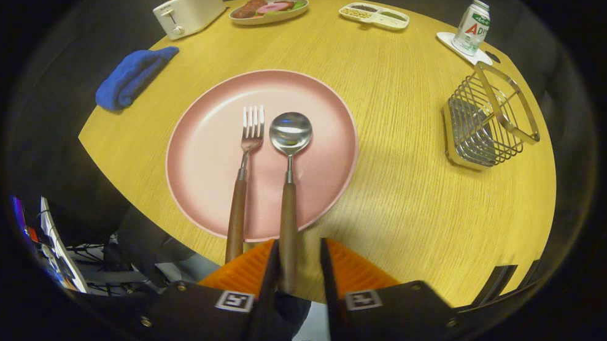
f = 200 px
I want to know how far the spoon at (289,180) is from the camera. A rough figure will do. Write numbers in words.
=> One hundred sixty-nine millimetres
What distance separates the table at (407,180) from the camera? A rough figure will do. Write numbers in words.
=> One hundred seventy-eight millimetres
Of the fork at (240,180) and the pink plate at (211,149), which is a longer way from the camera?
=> The pink plate
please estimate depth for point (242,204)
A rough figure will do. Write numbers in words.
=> One hundred fifty-six millimetres
